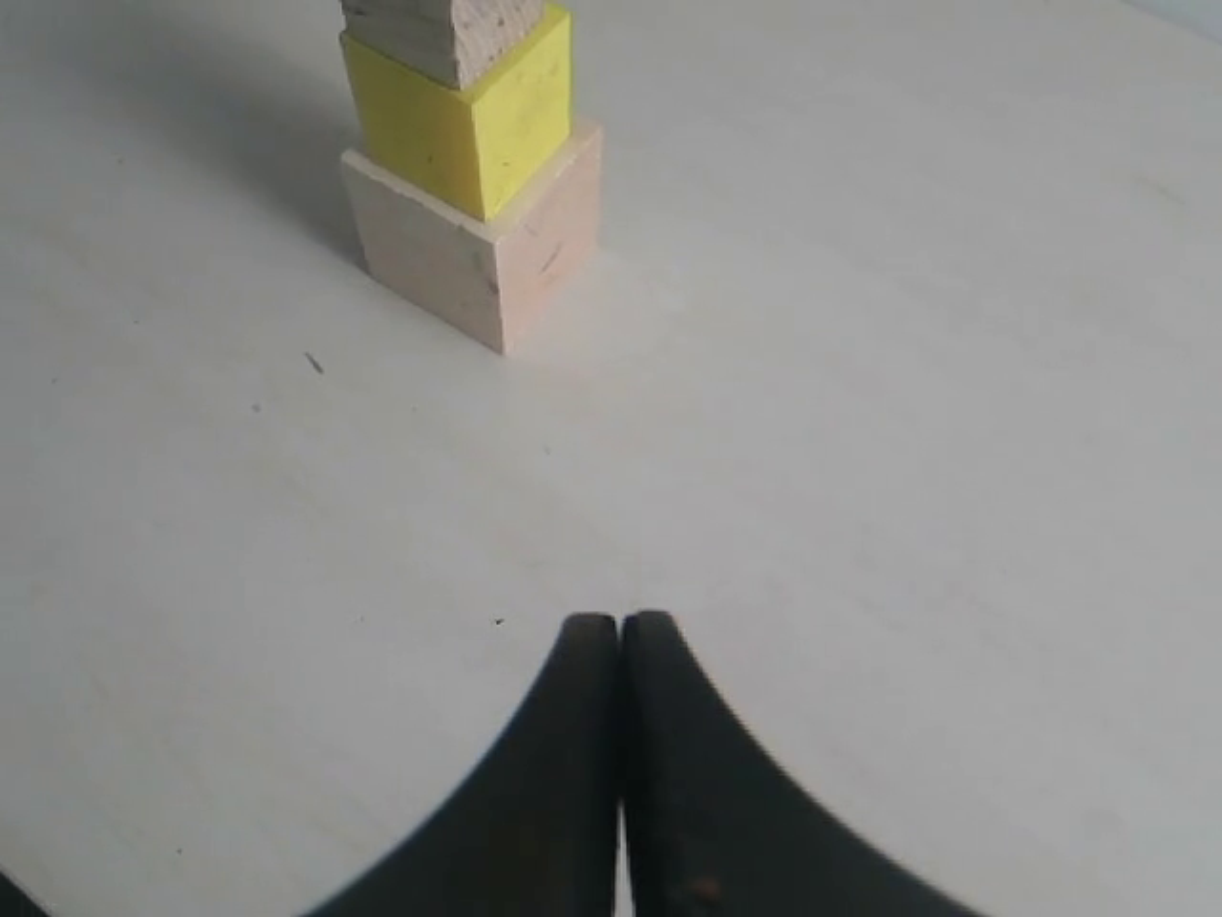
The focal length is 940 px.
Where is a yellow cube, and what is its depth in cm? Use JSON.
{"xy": [472, 144], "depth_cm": 33.7}
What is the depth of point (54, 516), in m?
0.39
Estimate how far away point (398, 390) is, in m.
0.43
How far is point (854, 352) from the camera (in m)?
0.45
